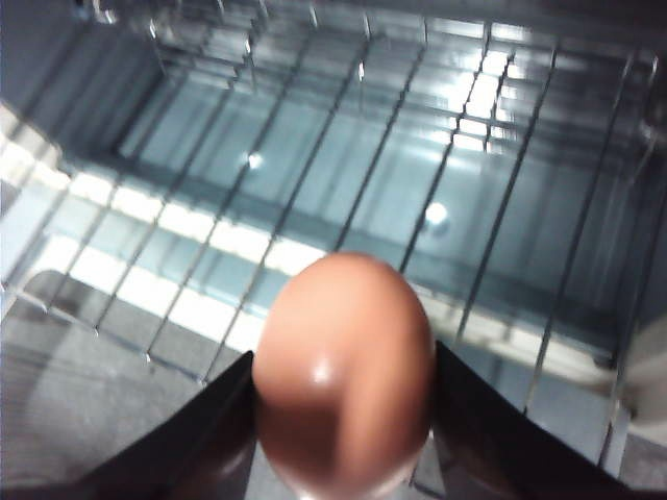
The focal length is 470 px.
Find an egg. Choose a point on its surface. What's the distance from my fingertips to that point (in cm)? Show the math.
Where the fingertips would meet: at (345, 361), depth ≈ 12.3 cm
Egg: at (344, 367), depth ≈ 9.4 cm
Forward = object depth - fingertip depth = 9.4 - 12.3 = -2.9 cm
Right of the fingertips ≈ 0.0 cm
Down from the fingertips ≈ -0.6 cm
Distance = √(forward² + right² + down²) = √((-2.9)² + 0.0² + (-0.6)²) = 3.0 cm
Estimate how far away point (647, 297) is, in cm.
15.2
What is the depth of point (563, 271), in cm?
19.6
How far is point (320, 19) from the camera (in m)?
0.23
